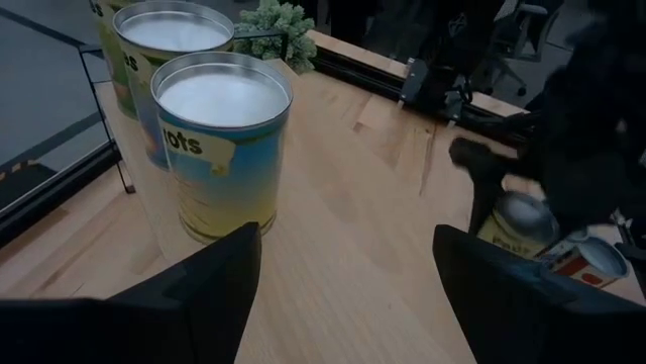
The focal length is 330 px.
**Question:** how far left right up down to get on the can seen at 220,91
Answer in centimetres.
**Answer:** Move the gripper 6.4 centimetres left and 4.3 centimetres up.

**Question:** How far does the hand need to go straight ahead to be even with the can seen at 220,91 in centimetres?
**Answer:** 7.5 centimetres along the approach axis.

